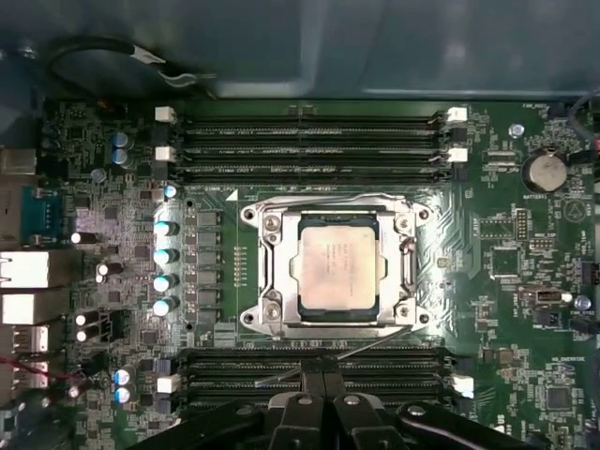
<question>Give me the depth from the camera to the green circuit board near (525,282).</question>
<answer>201 millimeters</answer>
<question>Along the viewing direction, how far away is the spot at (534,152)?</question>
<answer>201 millimeters</answer>
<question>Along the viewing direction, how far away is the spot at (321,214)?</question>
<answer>196 millimeters</answer>
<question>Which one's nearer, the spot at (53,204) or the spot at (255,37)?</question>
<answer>The spot at (255,37)</answer>
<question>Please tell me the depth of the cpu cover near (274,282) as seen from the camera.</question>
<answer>194 millimeters</answer>
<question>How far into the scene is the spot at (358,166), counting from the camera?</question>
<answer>200 millimeters</answer>
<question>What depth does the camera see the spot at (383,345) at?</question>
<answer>198 millimeters</answer>
